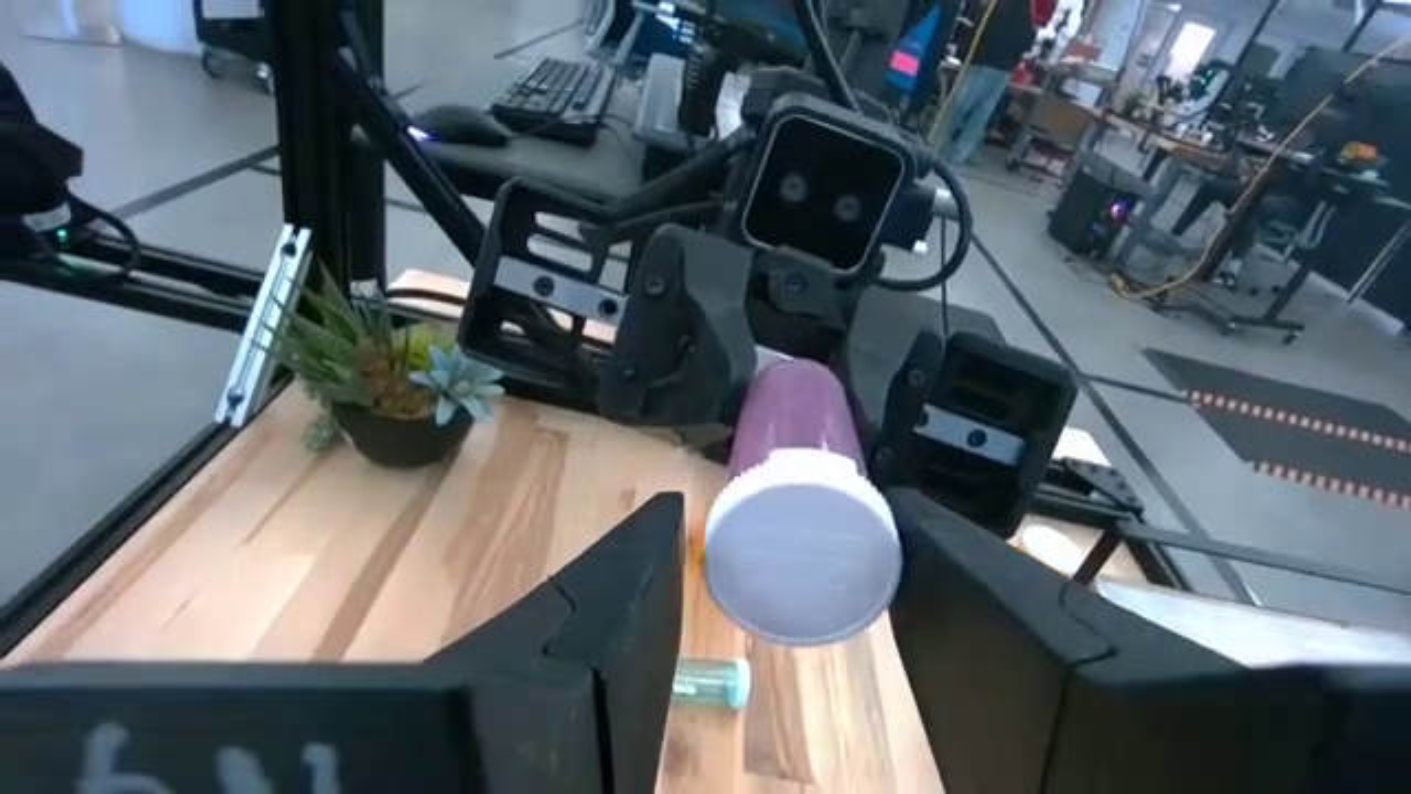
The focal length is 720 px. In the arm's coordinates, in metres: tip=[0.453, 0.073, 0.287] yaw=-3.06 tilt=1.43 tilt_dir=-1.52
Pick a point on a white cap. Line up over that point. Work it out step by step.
White cap: at (801, 530)
Where the gripper would land: (783, 523)
Gap right in the picture ~ -0.001 m
Gap up in the picture ~ -0.012 m
Picture right, in the arm's axes = (cos(yaw), sin(yaw)) = (cos(-3.06), sin(-3.06)) = (-0.997, -0.082)
Picture up, in the arm's axes = (-sin(yaw), cos(yaw)) = (0.082, -0.997)
Move = gap right * picture right + gap up * picture up = -0.001 * (-0.997, -0.082) + (-0.012) * (0.082, -0.997) = (0.000, 0.012) m
Target = tip + move = (0.453, 0.073) + (0.000, 0.012) = (0.453, 0.085) m
Length of the move = sqrt(0.000**2 + 0.012**2) = 0.012 m
Lined up before moving (within 0.02 m)? 0.012 < 0.02, so yes
